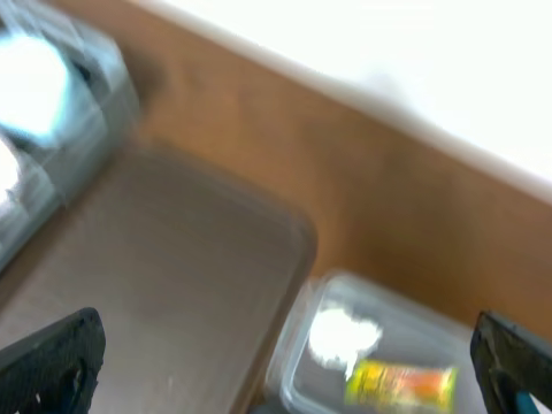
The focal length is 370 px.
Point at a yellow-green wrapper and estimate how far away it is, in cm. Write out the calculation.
Location: (386, 385)
Opposite edges: (347, 382), (454, 392)
Apparent size = √((454 − 347)² + (392 − 382)²) = 107 px
Real size ≈ 12.9 cm
Distance from the camera = focal length × real size / apparent size = 370 × 12.9 / 107 = 44.6 cm
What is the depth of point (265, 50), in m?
0.594
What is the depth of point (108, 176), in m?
0.485
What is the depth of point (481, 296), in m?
0.516
